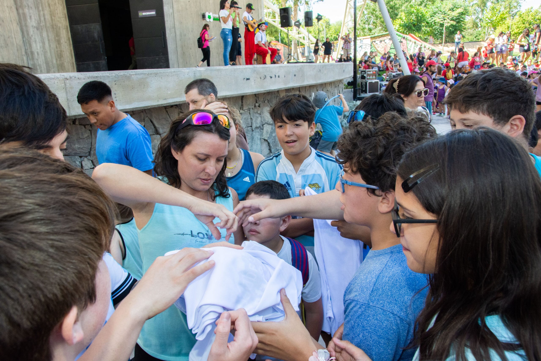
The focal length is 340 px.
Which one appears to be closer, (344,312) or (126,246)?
(344,312)

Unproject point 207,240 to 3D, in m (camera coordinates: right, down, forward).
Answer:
(-0.35, 0.33, 1.86)

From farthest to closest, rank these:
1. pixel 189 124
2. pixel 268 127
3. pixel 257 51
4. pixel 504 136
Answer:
pixel 257 51, pixel 268 127, pixel 189 124, pixel 504 136

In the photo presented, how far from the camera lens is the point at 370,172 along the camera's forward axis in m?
1.63

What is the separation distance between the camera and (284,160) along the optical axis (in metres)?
3.07

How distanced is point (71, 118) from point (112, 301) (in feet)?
12.0

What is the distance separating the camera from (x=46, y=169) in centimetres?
85

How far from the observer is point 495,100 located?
227 cm

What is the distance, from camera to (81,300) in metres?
0.78

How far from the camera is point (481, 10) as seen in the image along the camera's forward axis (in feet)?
199

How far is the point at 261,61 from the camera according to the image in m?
14.2

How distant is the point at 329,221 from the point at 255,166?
4.70 feet

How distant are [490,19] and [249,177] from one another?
64.8m

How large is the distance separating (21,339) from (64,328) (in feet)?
0.32

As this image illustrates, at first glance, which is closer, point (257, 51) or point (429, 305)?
point (429, 305)

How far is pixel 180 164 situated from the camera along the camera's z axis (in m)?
2.04

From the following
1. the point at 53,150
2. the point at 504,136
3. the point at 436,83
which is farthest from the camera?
the point at 436,83

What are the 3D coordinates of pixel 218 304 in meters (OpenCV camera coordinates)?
(-0.19, 0.46, 1.25)

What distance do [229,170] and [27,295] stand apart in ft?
8.30

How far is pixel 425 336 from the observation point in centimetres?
107

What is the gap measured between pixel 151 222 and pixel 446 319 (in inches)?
55.4

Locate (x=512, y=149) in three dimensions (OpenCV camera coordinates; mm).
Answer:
(718, -91, 1005)

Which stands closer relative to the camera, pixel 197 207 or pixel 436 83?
pixel 197 207
